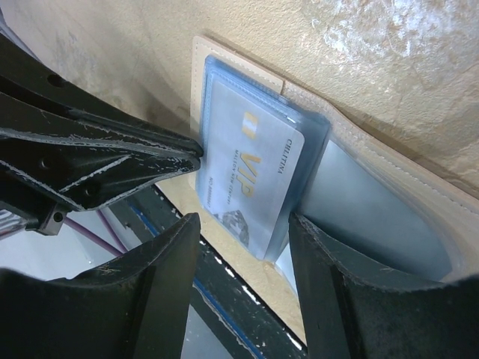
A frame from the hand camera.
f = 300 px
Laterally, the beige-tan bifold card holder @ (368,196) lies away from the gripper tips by 5.0 centimetres right.
